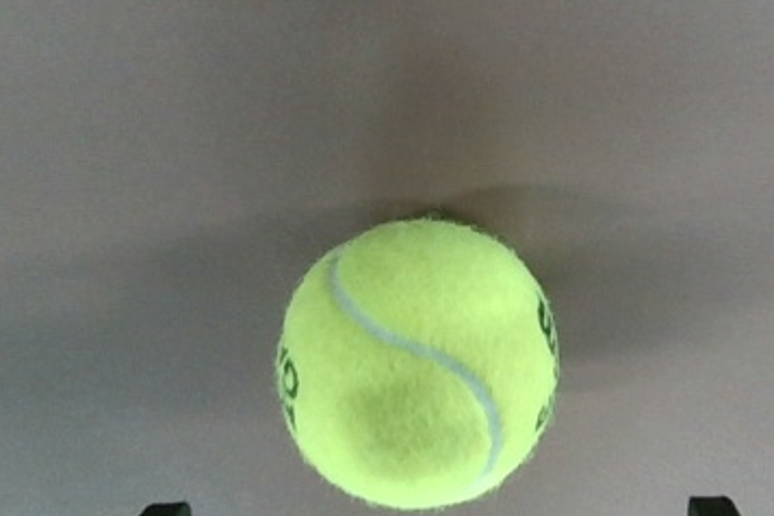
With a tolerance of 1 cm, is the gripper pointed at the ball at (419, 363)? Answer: No.
